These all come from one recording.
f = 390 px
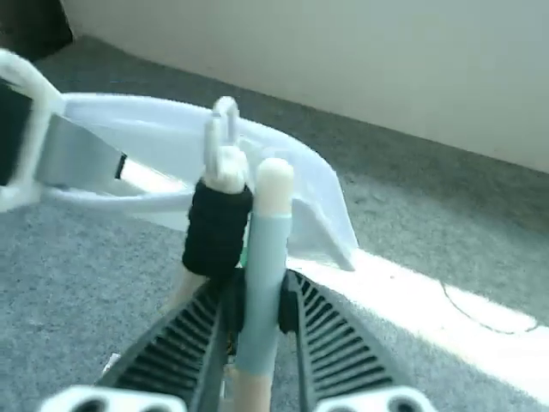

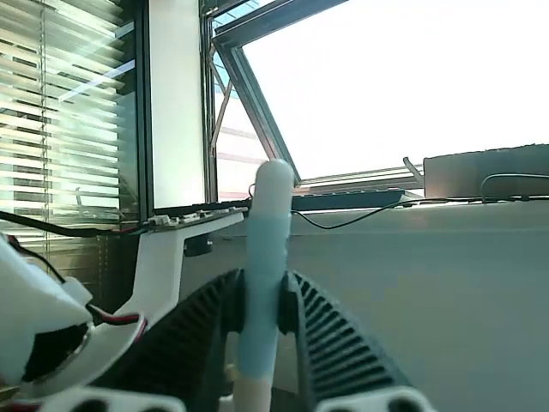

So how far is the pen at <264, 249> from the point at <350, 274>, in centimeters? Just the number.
41.6
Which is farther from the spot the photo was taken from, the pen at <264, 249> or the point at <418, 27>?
point at <418, 27>
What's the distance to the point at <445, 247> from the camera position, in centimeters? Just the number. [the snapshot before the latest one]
36.5
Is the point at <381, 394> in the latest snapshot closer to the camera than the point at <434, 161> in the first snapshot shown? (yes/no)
yes
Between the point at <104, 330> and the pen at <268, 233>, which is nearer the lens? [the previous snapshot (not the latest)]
pen at <268, 233>
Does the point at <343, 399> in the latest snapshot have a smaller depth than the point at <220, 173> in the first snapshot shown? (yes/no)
yes
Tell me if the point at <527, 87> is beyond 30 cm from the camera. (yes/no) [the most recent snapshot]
yes
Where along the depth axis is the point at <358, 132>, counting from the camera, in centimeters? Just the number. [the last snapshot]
94.0
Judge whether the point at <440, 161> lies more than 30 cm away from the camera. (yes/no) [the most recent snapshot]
yes
